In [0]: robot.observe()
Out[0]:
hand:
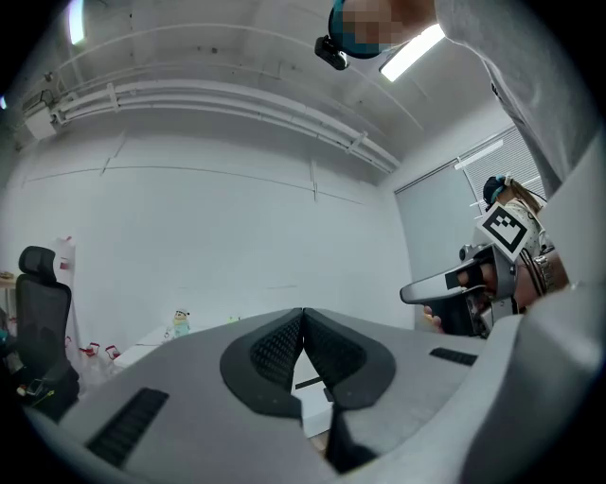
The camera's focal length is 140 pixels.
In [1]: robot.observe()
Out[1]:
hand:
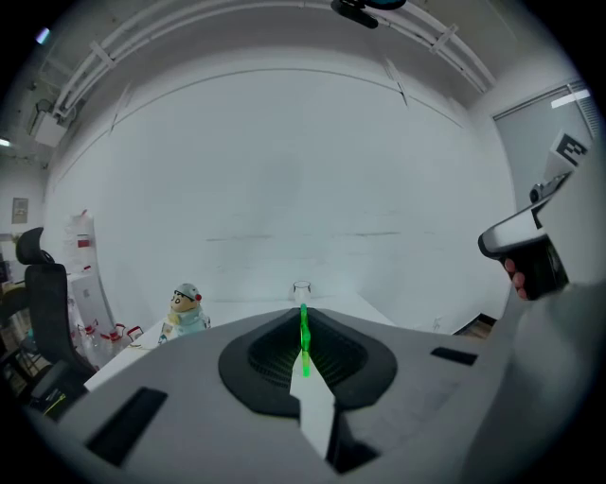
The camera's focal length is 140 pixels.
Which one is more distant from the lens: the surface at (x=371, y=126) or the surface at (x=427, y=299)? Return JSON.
{"result": "surface at (x=427, y=299)"}
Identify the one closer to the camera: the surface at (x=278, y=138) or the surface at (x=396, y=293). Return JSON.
{"result": "surface at (x=278, y=138)"}
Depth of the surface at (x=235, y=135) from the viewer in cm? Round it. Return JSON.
{"result_cm": 50}
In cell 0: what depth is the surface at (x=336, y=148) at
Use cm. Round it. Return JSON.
{"result_cm": 154}
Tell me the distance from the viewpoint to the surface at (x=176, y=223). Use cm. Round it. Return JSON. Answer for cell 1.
{"result_cm": 53}
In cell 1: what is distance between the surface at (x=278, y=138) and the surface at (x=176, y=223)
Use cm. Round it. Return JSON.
{"result_cm": 59}
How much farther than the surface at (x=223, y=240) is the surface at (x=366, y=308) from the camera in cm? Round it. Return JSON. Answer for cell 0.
{"result_cm": 41}
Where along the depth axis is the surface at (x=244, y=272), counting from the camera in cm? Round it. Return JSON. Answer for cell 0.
{"result_cm": 96}
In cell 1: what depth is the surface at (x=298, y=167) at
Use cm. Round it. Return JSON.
{"result_cm": 55}
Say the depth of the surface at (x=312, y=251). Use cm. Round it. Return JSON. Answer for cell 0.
{"result_cm": 119}
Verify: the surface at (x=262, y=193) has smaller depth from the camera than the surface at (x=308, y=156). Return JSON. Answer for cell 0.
{"result": true}
